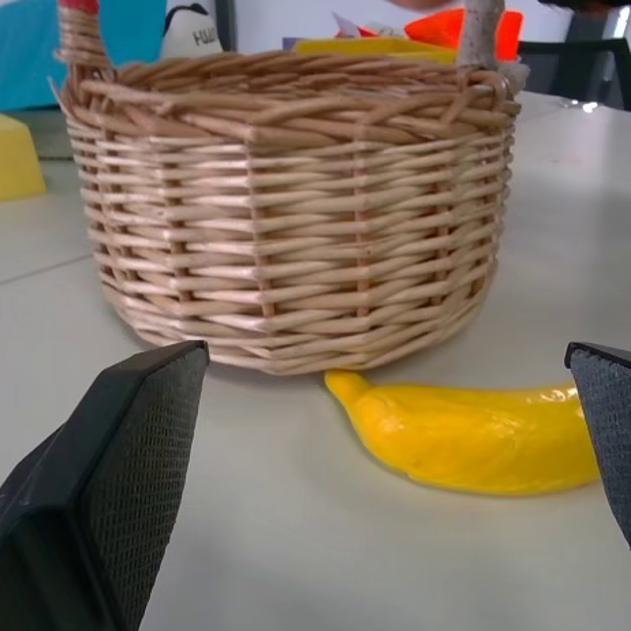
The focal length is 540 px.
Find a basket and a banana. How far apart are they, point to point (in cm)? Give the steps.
Basket: at (298, 211), depth ≈ 18.1 cm
Banana: at (477, 436), depth ≈ 16.8 cm
Offset in the image plane ≈ 9.2 cm
Depth offset = 18.1 - 16.8 = 1.3 cm
Distance = sqrt(offset in the image plane^2 + depth offset^2) = sqrt(9.2^2 + 1.3^2) = 9.3 cm
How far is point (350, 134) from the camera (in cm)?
17.1
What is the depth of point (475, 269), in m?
0.233
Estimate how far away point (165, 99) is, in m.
0.173
